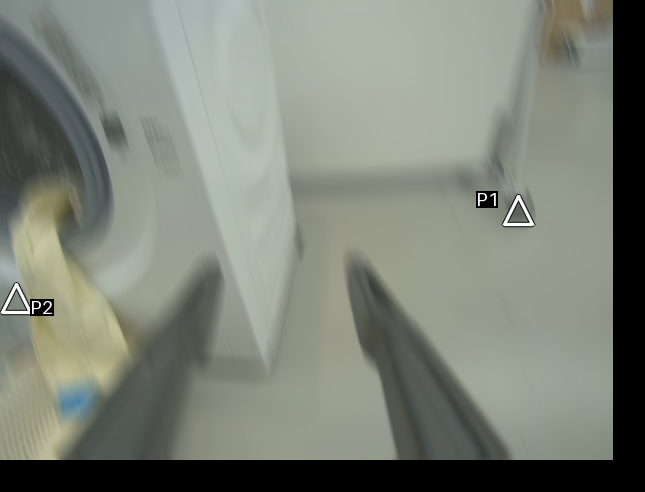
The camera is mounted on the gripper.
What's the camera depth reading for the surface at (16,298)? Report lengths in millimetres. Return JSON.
{"result_mm": 525}

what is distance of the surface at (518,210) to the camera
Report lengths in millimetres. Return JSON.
{"result_mm": 878}

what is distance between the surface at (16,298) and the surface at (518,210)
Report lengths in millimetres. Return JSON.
{"result_mm": 1168}

